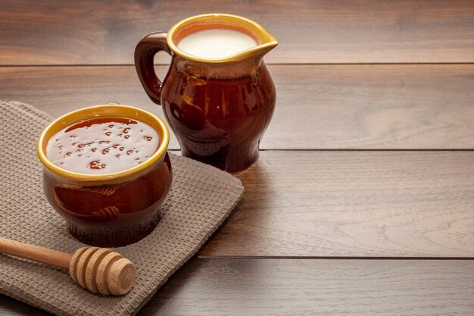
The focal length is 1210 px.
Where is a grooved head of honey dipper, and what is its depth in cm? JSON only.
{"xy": [102, 271], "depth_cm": 73.6}
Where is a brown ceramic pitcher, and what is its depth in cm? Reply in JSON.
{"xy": [212, 91], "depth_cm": 82.3}
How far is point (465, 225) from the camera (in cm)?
81.4
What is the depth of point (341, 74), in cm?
98.8
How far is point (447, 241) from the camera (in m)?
0.80
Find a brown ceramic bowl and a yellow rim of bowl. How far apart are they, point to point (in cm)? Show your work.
Brown ceramic bowl: at (111, 191), depth ≈ 75.2 cm
Yellow rim of bowl: at (94, 114), depth ≈ 80.1 cm
Gap in the image plane ≈ 5.3 cm
Depth gap = 80.1 − 75.2 = 4.9 cm
Distance = √(gap in the image plane² + depth gap²) = √(5.3² + 4.9²) = 7.2 cm
